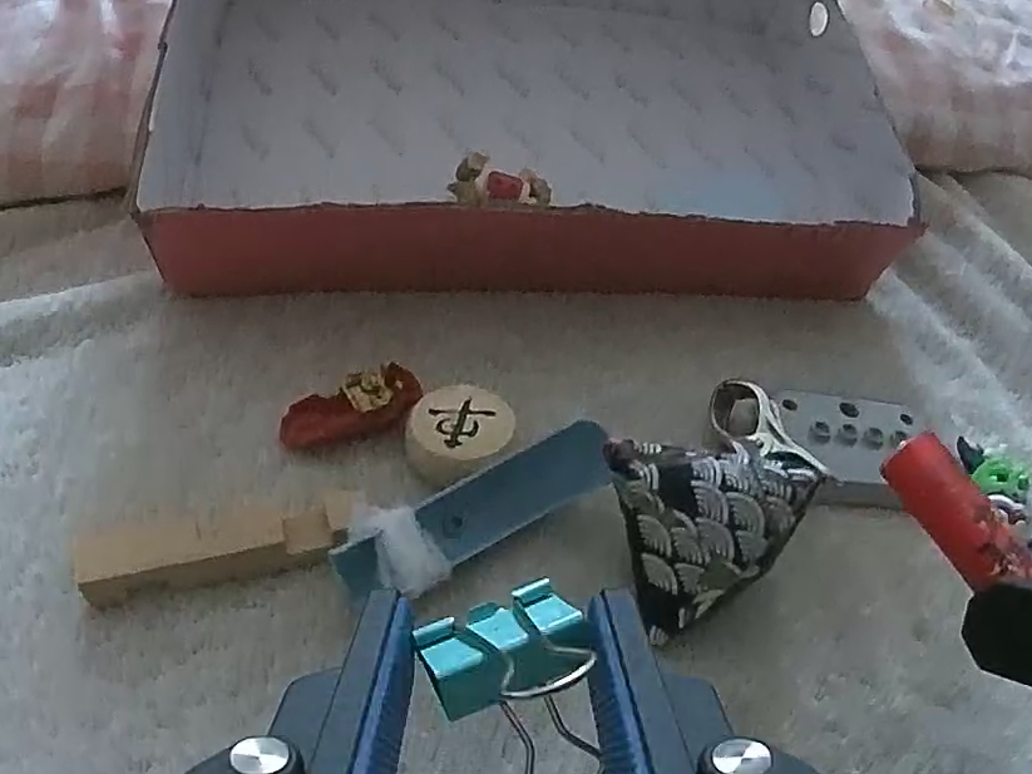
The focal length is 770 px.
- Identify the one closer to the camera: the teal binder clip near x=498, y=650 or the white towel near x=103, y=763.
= teal binder clip
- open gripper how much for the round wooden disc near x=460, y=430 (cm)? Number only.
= 3.2
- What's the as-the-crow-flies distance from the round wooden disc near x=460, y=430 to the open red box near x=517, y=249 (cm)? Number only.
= 7.2
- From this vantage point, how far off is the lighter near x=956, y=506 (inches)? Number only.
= 5.3
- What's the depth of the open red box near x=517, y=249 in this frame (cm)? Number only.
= 24.6
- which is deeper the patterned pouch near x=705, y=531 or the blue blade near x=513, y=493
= blue blade
